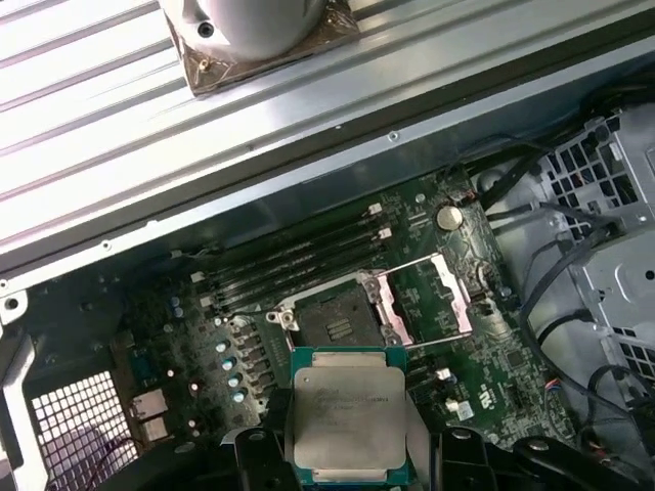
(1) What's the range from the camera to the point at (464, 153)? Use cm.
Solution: The distance between the lens and the point at (464, 153) is 30.7 centimeters.
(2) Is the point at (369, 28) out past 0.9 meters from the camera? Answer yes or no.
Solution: No
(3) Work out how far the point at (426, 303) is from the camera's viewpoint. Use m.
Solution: From the lens, the point at (426, 303) is about 0.323 meters away.
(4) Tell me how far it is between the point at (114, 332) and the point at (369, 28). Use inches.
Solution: The distance of the point at (114, 332) from the point at (369, 28) is about 12.9 inches.
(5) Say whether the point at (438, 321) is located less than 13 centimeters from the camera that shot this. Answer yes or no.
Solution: No
